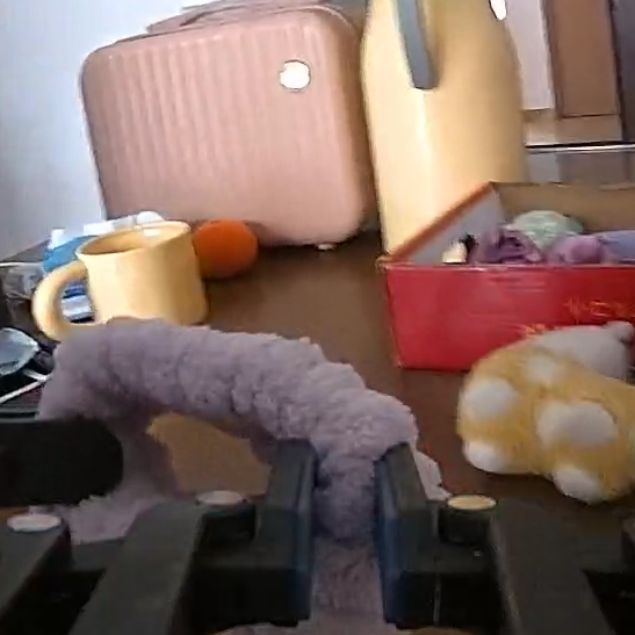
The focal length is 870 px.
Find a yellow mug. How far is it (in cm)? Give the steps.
Position in the image: (143, 272)
Opposite edges: (36, 289), (199, 270)
Apparent size = sqrt((199 - 36)^2 + (289 - 270)^2) = 164 px
Actual size: about 13.3 cm
Distance from the camera = focal length * actual size / apparent size = 870 * 13.3 / 164 = 70.6 cm
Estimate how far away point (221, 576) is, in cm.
9.8
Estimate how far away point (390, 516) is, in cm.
11.4
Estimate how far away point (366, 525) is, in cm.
13.9
